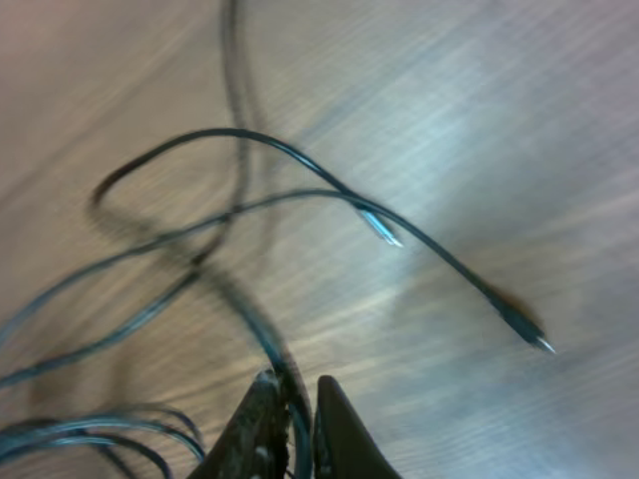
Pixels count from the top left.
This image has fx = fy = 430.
The camera is separated from the surface at <27, 237> by 14.0 inches.
The surface at <214, 155> has a depth from the camera of 11.6 inches.
The camera sees the surface at <233, 323> at a depth of 11.9 inches.
Measured from the camera, the closer of the surface at <77, 338> and the surface at <394, 442> is the surface at <394, 442>.
The distance from the camera to the surface at <378, 88> comes out to 10.2 inches.
The depth of the surface at <593, 89> is 8.9 inches.
